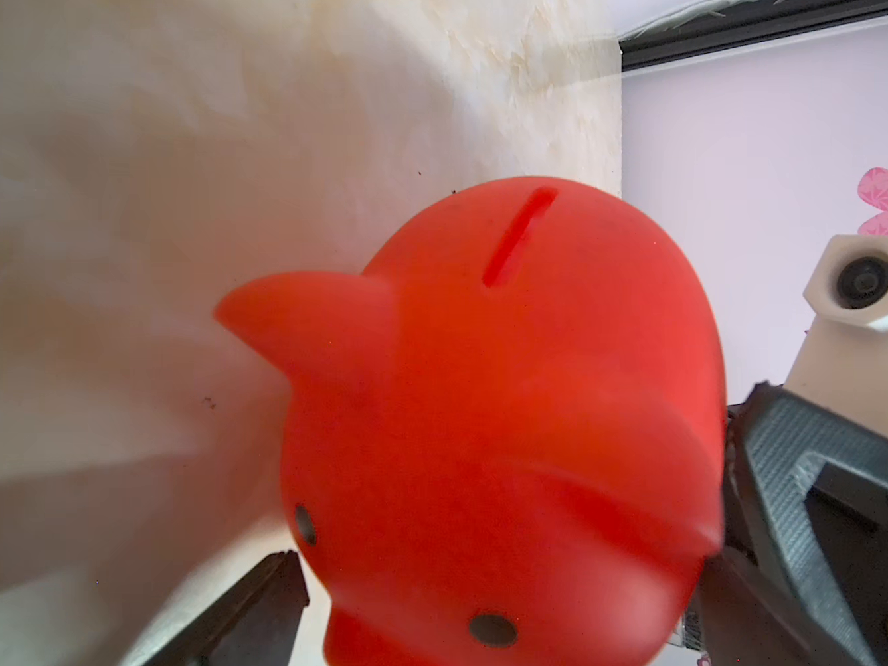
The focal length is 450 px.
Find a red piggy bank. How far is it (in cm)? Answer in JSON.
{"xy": [502, 465], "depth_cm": 6.6}
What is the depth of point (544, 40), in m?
0.315
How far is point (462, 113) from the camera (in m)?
0.204
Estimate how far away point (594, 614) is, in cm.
7.3
